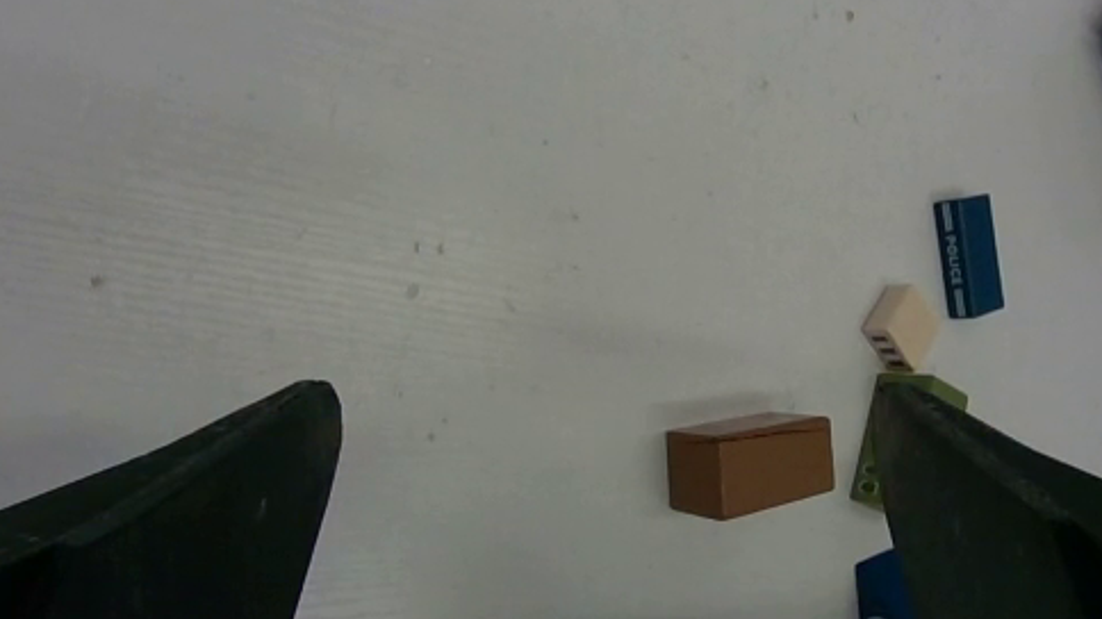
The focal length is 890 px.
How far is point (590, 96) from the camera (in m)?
0.319
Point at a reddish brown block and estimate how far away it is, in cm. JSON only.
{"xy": [750, 467], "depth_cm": 32.0}
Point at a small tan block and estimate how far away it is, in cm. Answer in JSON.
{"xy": [898, 326], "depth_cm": 40.5}
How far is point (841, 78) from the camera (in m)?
0.407
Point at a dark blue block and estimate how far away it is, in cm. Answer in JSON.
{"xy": [971, 256], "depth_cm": 44.1}
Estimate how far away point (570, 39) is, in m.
0.315
